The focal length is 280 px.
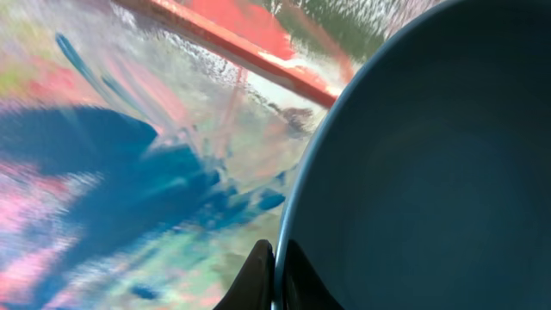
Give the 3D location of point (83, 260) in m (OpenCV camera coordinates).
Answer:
(-0.373, 0.201, 0.530)

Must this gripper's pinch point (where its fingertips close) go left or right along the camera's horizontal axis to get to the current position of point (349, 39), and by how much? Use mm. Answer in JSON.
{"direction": "right", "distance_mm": 118}

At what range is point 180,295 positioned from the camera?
2.027 ft

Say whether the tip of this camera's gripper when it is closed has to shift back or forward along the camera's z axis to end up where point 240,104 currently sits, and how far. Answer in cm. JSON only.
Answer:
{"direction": "forward", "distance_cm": 37.0}

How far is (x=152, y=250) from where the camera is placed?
55.1 cm

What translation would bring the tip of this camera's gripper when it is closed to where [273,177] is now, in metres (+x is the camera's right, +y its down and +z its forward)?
(-0.007, 0.009, 0.441)

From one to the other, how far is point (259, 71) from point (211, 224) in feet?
1.007

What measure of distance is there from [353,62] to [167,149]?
0.348 metres

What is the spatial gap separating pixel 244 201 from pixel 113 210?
23.6cm

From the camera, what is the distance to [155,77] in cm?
42.2

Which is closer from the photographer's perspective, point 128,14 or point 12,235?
point 128,14

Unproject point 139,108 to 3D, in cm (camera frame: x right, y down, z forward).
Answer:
(-21.7, -7.3, 43.6)

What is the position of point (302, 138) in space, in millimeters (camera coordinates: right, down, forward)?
(46, -31, 514)

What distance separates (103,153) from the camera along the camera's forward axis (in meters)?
0.452

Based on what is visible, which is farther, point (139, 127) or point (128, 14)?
point (139, 127)

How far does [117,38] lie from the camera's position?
0.391m

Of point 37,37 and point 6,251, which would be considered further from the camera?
point 6,251

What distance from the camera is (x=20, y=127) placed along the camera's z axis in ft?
1.351

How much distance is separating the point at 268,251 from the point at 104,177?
481 millimetres

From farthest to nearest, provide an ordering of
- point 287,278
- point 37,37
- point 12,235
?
point 12,235, point 37,37, point 287,278

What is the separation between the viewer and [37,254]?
1.656 feet

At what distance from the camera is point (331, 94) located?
491mm

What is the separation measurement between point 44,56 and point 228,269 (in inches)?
19.69

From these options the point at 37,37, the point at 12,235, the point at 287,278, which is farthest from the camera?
the point at 12,235

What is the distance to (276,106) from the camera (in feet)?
1.575

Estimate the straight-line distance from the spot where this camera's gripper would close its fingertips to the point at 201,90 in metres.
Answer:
0.393

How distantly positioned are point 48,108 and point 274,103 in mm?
340
